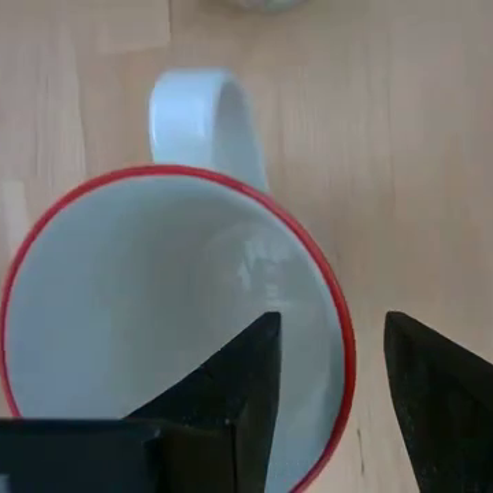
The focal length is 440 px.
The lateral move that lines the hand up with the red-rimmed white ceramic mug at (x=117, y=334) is 0.063 m to the left.
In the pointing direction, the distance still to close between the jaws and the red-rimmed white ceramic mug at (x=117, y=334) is 0.022 m.
